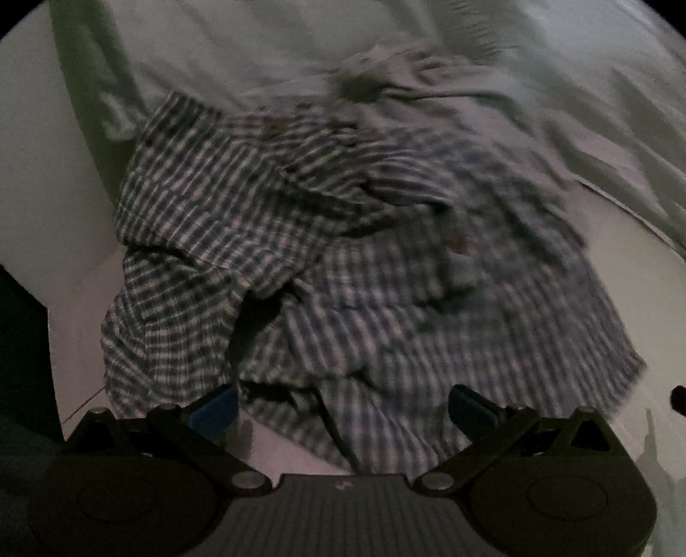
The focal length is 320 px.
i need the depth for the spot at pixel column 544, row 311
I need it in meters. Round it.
Close to 0.20 m.

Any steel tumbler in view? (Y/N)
N

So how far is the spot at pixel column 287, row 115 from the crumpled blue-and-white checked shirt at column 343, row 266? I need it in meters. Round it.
Just about 0.13 m.

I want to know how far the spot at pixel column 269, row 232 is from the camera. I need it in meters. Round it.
Its depth is about 0.20 m.

